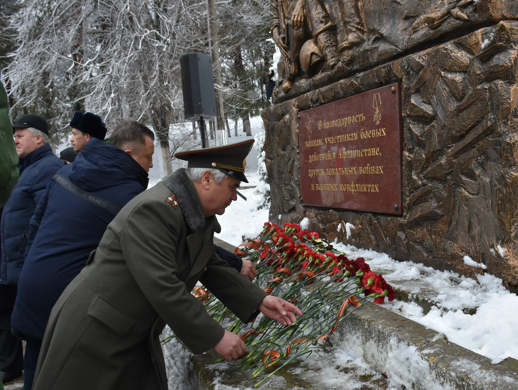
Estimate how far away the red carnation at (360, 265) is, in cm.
220.9
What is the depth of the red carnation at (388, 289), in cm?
212.9
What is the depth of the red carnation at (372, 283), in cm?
209.8
